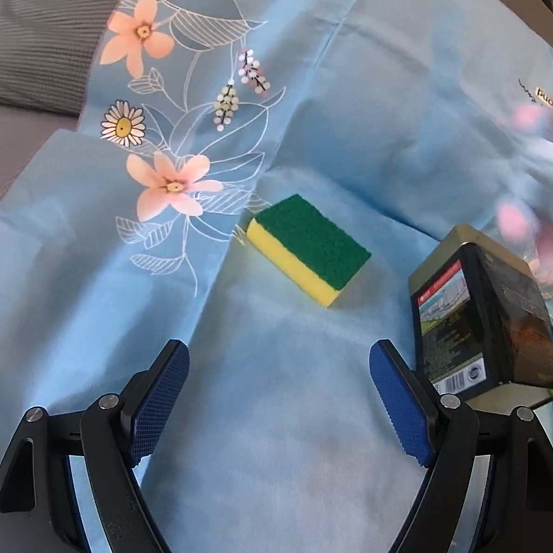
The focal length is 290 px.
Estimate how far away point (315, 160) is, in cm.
29.6
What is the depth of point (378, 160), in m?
0.28
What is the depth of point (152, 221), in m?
0.24
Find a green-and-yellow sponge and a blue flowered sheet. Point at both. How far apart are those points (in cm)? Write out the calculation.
Green-and-yellow sponge: at (310, 249), depth ≈ 22.1 cm
Blue flowered sheet: at (362, 83), depth ≈ 23.0 cm
Gap across the image ≈ 17.3 cm
Depth gap = 23.0 - 22.1 = 0.9 cm
Distance = √(gap across the image² + depth gap²) = √(17.3² + 0.9²) = 17.3 cm
